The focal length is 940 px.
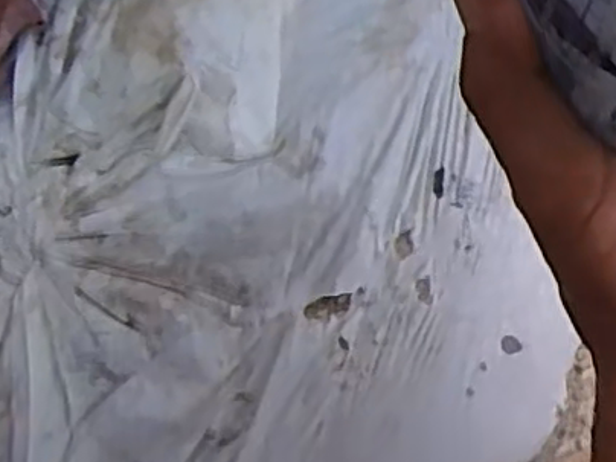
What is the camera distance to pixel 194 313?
482 millimetres

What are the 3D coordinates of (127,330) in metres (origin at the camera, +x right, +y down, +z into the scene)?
(-0.089, 0.048, 0.487)

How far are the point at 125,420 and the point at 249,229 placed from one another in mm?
110

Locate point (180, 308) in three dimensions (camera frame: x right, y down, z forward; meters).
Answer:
(-0.062, 0.038, 0.483)

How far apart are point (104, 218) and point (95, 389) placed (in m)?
0.09

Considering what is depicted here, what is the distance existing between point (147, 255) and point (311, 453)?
0.423 ft

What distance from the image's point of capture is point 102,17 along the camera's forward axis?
1.695ft

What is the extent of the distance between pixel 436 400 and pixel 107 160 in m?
0.21

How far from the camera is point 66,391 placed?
0.48 meters

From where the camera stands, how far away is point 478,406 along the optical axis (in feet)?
1.54

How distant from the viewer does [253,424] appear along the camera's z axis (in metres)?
0.48

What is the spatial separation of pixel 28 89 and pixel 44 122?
0.080 feet

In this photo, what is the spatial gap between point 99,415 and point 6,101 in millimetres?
175

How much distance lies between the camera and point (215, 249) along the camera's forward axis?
1.609ft

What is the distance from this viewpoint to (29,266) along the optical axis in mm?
496

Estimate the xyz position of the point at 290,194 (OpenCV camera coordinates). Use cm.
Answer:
(-0.8, -2.0, 49.6)

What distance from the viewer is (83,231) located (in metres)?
0.49

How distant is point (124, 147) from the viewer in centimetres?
49.7
